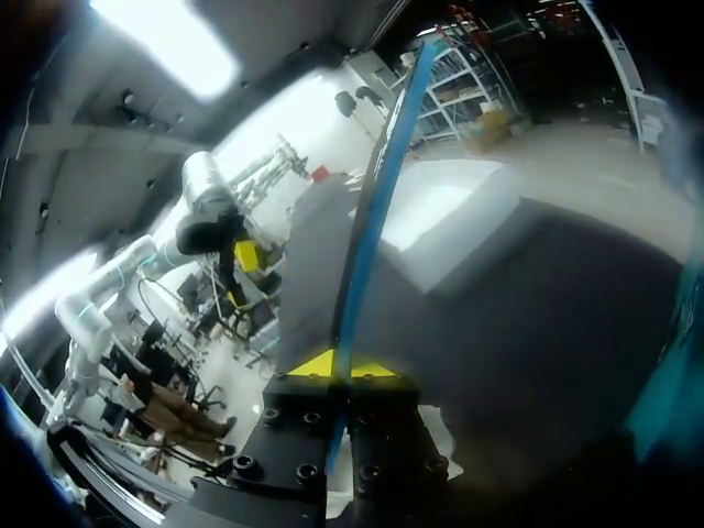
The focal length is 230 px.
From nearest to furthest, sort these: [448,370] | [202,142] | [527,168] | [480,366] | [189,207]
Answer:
[480,366] < [448,370] < [189,207] < [527,168] < [202,142]

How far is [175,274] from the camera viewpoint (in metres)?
4.076

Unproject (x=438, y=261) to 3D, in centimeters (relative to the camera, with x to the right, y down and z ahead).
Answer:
(15.9, -0.9, 37.5)

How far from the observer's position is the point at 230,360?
8.833 ft

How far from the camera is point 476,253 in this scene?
0.371 m

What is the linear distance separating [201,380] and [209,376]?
1.005 feet

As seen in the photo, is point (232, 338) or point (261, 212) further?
point (261, 212)

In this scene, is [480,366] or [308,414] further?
[480,366]

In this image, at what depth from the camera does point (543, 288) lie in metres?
0.231

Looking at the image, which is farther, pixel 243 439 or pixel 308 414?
pixel 243 439

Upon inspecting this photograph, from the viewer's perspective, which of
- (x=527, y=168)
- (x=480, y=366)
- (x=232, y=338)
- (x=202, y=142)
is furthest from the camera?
(x=202, y=142)

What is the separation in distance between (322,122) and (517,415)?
482.6cm

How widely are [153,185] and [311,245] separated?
15.668ft

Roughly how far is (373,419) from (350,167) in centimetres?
476.1

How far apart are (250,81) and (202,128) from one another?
4.232ft

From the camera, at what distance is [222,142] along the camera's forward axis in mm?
3631

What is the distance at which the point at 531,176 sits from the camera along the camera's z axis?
147.0 cm

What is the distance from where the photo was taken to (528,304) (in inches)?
9.37

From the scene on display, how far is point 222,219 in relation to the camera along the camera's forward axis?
1.022 feet

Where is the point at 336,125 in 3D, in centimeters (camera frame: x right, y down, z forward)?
(-17.8, -276.3, 397.6)

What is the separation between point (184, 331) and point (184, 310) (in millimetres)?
505

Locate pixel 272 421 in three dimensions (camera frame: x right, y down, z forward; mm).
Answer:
(-24, 52, 62)

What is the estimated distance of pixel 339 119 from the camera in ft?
12.923
